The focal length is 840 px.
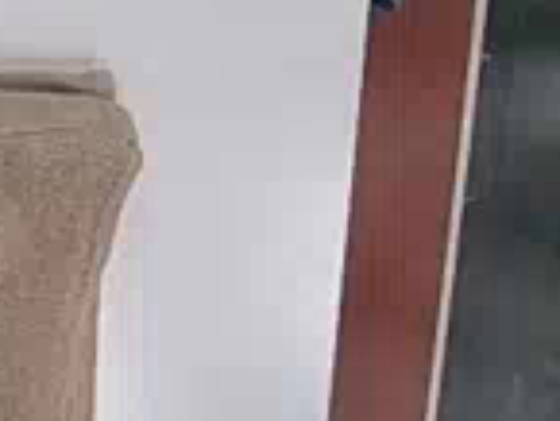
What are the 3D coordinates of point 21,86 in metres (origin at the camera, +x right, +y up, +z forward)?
(-0.083, 0.040, 0.259)

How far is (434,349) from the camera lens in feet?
10.512

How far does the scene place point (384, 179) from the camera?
2554 mm

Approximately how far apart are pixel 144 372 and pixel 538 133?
3728 mm

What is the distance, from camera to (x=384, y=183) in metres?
2.558

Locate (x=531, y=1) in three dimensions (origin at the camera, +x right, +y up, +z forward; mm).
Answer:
(982, 834, 3406)

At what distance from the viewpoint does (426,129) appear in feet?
9.001

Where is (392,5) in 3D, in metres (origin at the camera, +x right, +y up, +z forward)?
(0.264, 0.496, 2.035)

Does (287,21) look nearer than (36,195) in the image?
No

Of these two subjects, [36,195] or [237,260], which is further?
[237,260]

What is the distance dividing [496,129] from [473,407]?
123.1 cm

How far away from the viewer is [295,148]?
412mm

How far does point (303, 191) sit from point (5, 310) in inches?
7.53

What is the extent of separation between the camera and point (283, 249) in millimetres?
423

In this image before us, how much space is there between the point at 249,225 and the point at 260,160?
0.102 feet

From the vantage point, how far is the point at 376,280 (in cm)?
264.8

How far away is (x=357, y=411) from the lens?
2.734 meters

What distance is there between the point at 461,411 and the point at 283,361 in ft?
11.028

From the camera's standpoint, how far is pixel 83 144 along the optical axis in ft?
0.909

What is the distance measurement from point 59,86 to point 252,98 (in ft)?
0.382
